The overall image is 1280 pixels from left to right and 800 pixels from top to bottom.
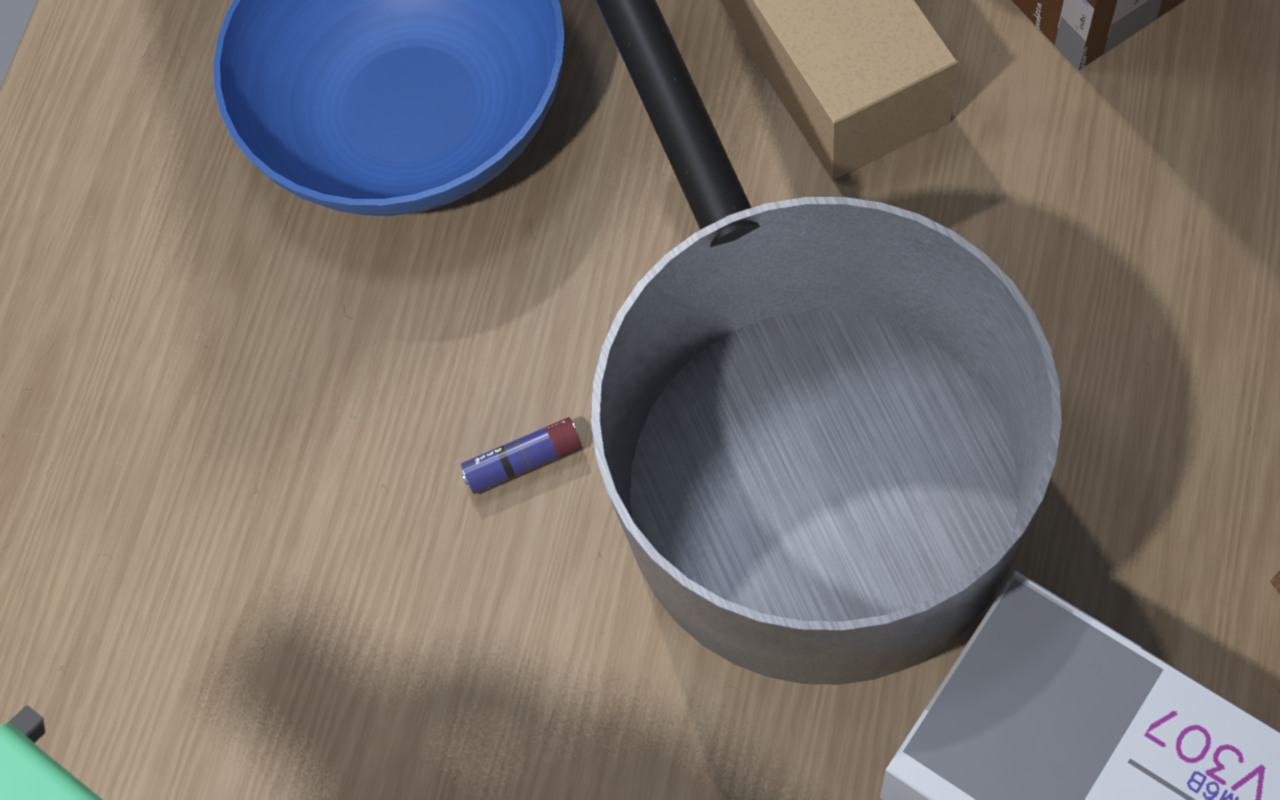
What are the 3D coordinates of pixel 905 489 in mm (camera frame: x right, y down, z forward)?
(109, 37, 711)

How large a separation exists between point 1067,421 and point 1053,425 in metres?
0.105

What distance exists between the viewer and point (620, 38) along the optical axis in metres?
0.686

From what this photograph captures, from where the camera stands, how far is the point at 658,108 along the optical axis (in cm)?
67.7

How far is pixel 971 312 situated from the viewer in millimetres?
685

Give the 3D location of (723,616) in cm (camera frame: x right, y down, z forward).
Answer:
(3.0, 7.7, 61.9)

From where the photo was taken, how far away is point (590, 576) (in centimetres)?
71.4

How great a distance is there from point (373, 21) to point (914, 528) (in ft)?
1.147

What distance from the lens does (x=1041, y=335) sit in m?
0.634

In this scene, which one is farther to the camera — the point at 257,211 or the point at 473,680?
the point at 257,211

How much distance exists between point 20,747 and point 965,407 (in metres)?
0.438

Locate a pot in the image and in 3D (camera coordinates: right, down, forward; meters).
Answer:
(815, 413), at (0.074, 0.006, 0.728)

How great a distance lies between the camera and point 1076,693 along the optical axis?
2.028 ft

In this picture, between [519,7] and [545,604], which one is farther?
[519,7]

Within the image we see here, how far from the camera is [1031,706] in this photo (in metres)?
0.618

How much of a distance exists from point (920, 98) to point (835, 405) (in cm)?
13.8

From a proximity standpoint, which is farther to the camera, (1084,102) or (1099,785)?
(1084,102)

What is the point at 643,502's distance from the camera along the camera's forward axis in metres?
0.720
